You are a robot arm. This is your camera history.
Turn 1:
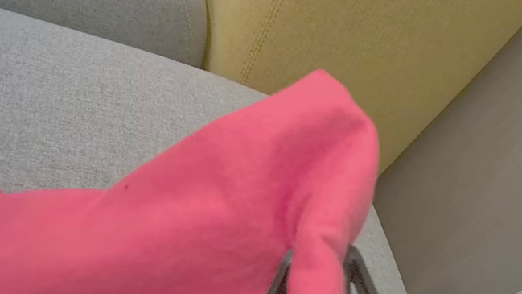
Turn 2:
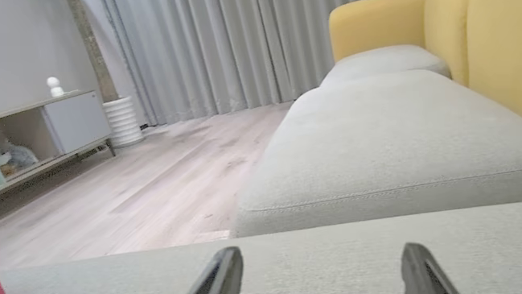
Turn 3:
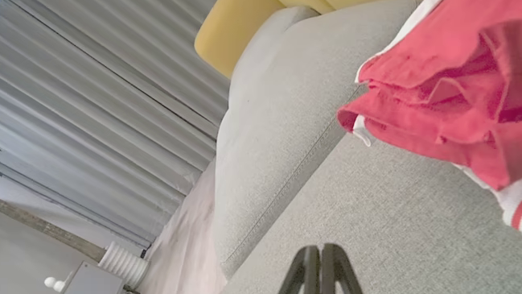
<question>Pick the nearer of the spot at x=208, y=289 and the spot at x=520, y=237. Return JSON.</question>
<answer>{"answer": "spot at x=520, y=237"}</answer>
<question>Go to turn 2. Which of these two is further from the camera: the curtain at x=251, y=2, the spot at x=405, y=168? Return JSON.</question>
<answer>{"answer": "curtain at x=251, y=2"}</answer>
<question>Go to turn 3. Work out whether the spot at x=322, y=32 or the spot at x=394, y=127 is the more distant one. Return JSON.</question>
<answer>{"answer": "spot at x=322, y=32"}</answer>
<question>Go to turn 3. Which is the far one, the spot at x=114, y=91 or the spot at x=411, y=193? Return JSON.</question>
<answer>{"answer": "spot at x=114, y=91"}</answer>
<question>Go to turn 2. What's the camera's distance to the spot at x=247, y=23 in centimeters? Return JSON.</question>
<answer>{"answer_cm": 363.5}</answer>
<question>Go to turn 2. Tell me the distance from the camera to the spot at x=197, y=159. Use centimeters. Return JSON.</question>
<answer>{"answer_cm": 240.9}</answer>
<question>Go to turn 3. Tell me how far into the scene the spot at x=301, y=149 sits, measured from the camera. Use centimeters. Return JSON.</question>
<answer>{"answer_cm": 61.7}</answer>
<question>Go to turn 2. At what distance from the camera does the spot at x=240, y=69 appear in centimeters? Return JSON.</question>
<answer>{"answer_cm": 374.9}</answer>
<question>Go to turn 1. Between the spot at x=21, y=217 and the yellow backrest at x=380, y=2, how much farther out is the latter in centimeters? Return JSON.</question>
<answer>{"answer_cm": 24.0}</answer>
